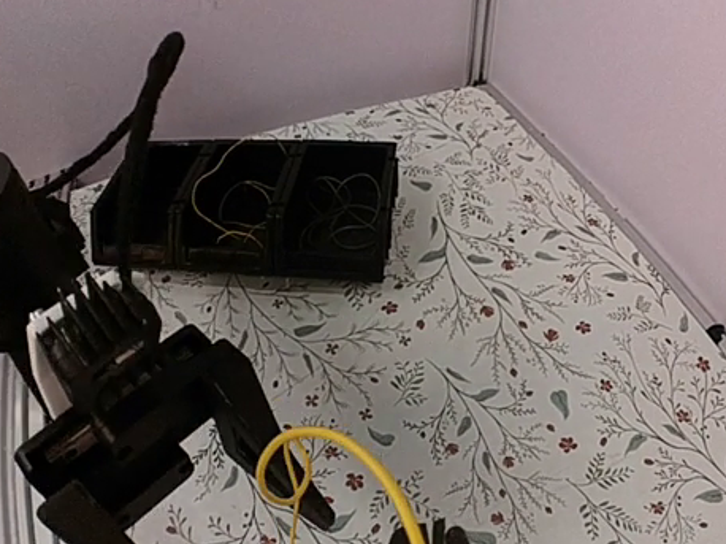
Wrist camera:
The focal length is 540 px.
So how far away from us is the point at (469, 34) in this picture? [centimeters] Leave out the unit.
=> 88.1
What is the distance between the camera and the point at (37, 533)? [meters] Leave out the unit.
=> 0.421
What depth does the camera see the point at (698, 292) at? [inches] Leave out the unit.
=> 22.5
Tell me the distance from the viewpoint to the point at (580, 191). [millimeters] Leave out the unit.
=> 696
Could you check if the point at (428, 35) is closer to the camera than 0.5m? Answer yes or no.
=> No.
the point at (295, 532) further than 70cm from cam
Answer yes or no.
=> No.
